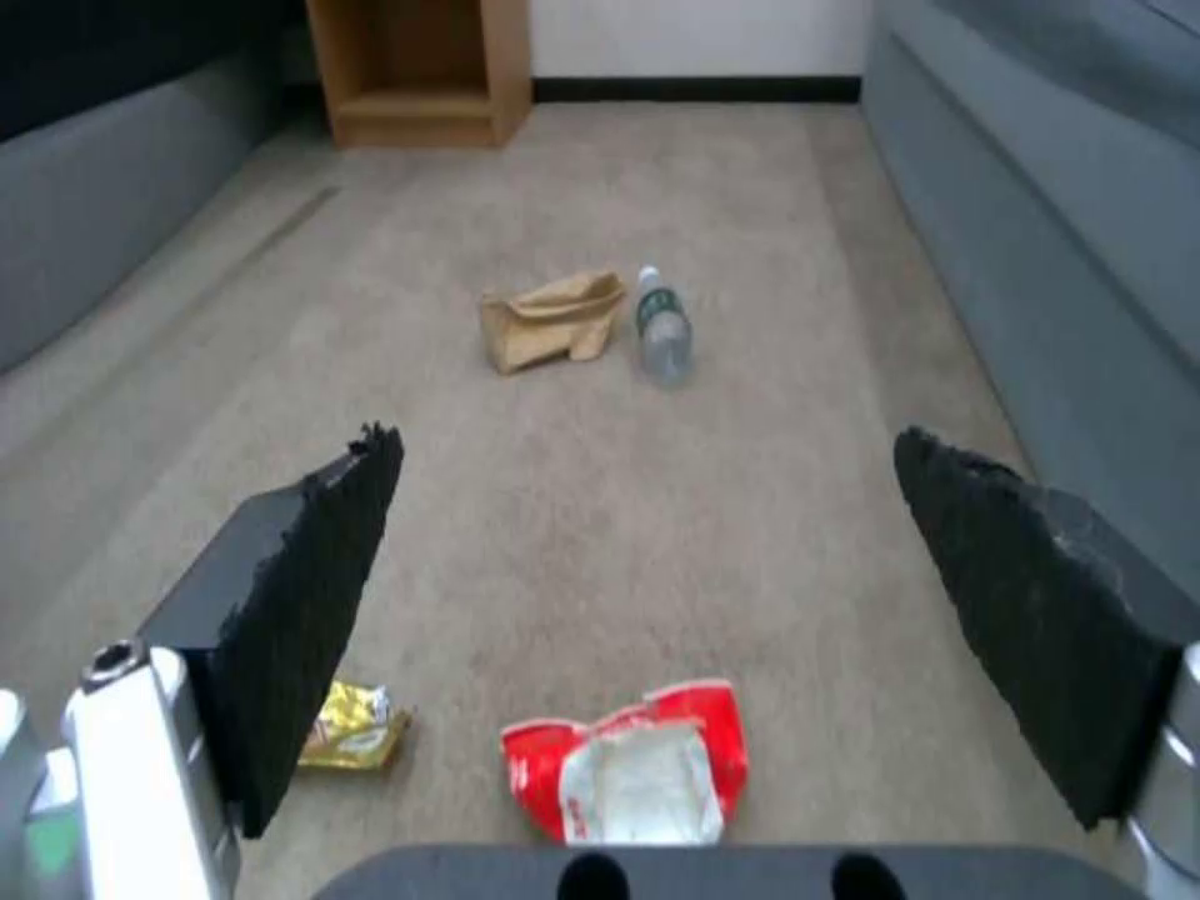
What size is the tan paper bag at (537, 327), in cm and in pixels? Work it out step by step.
Physical size ≈ 17.0 cm
Edges: (485, 340), (617, 308)
Apparent size = √((617 − 485)² + (340 − 308)²) = 136 px
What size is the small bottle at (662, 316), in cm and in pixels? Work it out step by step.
Physical size ≈ 15.4 cm
Edges: (655, 267), (673, 384)
Apparent size = √((673 − 655)² + (384 − 267)²) = 118 px
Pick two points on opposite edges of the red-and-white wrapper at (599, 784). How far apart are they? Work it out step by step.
Physical size ≈ 14.5 cm
Edges: (520, 802), (746, 752)
Apparent size = √((746 − 520)² + (802 − 752)²) = 231 px
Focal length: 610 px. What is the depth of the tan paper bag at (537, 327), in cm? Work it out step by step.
Distance = focal length × physical size / apparent size = 610 × 17.0 / 136 = 76.2 cm
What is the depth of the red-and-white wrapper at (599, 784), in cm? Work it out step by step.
Distance = focal length × physical size / apparent size = 610 × 14.5 / 231 = 38.3 cm
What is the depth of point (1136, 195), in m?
0.43
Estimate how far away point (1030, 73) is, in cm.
59.6
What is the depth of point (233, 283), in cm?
96.8
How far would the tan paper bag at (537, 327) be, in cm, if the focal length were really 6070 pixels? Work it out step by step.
Distance = focal length × physical size / apparent size = 6070 × 17.0 / 136 = 758.8 cm
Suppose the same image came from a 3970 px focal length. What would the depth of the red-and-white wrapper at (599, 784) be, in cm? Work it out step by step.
Distance = focal length × physical size / apparent size = 3970 × 14.5 / 231 = 249.2 cm
